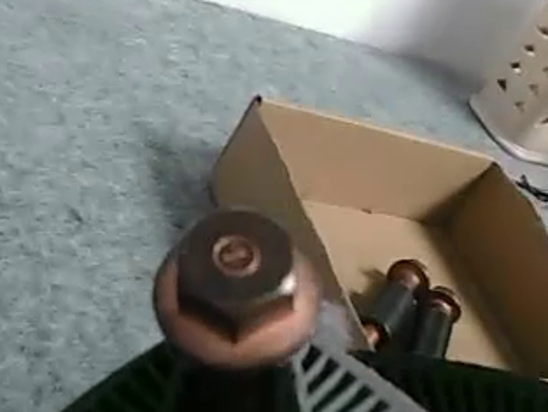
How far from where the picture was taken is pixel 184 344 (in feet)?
0.352

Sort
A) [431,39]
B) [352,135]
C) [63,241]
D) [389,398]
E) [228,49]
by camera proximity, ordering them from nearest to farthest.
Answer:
[389,398] → [63,241] → [352,135] → [228,49] → [431,39]

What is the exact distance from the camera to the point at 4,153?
30.5 cm

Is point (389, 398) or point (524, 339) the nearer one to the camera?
point (389, 398)

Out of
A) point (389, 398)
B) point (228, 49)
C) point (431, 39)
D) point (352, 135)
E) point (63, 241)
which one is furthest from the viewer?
point (431, 39)

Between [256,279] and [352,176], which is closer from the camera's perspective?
[256,279]

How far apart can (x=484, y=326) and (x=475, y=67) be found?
33.2cm

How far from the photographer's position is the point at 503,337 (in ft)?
1.257

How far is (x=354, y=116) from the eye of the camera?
493mm

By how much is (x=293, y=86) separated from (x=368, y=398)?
15.28 inches

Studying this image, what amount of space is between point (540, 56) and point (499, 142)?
6.4 cm

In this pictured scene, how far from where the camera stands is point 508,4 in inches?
24.54

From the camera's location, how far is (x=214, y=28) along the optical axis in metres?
0.484

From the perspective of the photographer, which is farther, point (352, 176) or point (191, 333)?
point (352, 176)

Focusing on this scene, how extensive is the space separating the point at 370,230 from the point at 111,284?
0.517ft

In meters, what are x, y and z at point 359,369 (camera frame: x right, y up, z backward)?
(0.012, -0.023, -0.112)

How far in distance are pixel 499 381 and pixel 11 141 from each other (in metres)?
0.240

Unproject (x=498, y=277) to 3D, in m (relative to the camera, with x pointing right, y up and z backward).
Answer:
(0.112, -0.036, -0.398)

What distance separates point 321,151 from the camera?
365 millimetres

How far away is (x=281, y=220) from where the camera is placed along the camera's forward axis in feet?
0.992

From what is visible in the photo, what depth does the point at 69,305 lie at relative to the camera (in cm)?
26.4

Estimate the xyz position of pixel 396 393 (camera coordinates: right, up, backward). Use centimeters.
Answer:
(1.7, -2.5, -10.6)

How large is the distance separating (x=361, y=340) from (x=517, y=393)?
0.438 feet
